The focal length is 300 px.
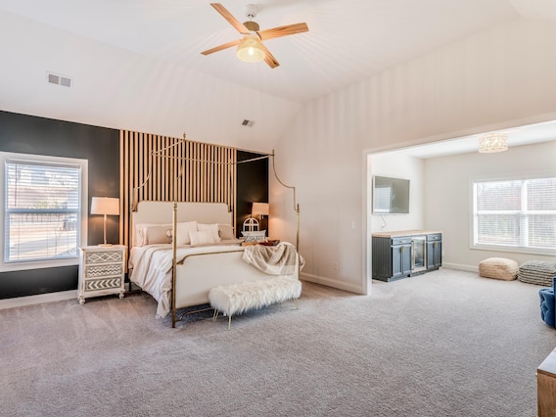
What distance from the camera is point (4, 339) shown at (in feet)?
10.0

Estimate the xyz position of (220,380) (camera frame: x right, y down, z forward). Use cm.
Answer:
(-45, 134, 236)

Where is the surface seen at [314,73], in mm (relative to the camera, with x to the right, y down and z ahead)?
(559, -2062, 4639)

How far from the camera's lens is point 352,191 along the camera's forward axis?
5112mm

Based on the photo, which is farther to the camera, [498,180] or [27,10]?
[498,180]

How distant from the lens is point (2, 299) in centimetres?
408

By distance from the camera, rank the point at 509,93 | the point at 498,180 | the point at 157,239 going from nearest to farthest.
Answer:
the point at 509,93
the point at 157,239
the point at 498,180

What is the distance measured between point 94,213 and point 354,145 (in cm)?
429

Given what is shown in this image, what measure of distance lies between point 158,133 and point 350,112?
11.1 ft

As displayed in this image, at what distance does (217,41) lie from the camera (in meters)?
3.69

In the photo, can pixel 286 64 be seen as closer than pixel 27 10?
No

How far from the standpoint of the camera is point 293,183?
6.24 m

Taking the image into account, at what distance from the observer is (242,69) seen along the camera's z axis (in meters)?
4.52

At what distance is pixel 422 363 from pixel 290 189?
424cm

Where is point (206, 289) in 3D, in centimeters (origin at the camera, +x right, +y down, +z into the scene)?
(-89, 100, 372)

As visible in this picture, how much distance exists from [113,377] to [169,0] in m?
3.43

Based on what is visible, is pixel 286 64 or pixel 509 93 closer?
pixel 509 93

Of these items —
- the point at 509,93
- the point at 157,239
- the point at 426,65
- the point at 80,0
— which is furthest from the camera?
the point at 157,239

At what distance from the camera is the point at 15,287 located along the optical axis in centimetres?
418

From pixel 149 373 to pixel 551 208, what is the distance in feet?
24.6

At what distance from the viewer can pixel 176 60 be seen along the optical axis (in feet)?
13.8

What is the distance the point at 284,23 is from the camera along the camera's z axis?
11.1ft

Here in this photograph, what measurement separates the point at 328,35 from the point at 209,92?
7.31 ft
